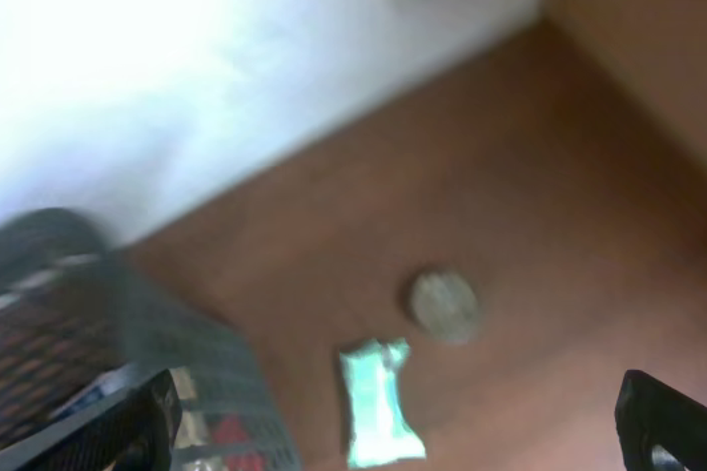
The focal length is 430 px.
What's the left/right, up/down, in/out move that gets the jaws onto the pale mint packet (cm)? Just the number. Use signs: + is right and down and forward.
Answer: -1.8, 30.9, 24.7
